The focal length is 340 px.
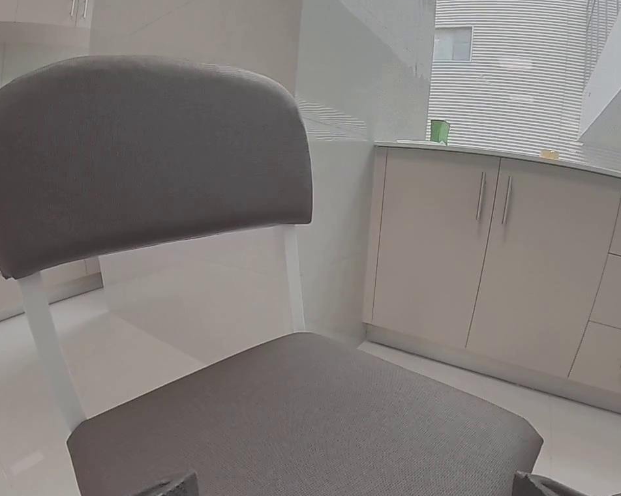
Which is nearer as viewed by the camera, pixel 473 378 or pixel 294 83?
pixel 294 83

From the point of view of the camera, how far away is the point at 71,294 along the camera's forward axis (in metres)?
1.831

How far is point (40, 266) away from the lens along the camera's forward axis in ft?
0.893

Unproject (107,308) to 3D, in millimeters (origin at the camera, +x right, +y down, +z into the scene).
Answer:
(-1095, 287, 1674)

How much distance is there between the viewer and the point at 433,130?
127.5 cm

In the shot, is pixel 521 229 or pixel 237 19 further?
pixel 521 229

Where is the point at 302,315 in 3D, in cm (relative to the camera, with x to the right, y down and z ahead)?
(-1.4, 10.5, 52.3)

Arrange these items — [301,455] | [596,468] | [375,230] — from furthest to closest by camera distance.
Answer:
[375,230], [596,468], [301,455]

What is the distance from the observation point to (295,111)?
0.458 meters

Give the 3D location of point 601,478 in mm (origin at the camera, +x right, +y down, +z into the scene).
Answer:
(789, 596, 569)

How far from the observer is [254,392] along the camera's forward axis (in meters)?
0.356

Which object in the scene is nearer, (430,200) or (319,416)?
(319,416)

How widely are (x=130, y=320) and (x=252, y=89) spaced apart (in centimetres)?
141.4

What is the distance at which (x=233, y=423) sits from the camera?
1.000ft

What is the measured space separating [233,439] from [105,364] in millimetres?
1184

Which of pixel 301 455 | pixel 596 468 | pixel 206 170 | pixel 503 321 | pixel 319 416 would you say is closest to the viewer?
pixel 301 455

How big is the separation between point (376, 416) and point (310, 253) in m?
0.650

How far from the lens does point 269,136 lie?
0.432 metres

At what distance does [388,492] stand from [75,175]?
1.256 ft

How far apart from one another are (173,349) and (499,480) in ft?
4.274

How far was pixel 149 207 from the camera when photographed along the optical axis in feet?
1.113

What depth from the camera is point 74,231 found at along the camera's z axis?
0.287 m

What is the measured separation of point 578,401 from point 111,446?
1372mm
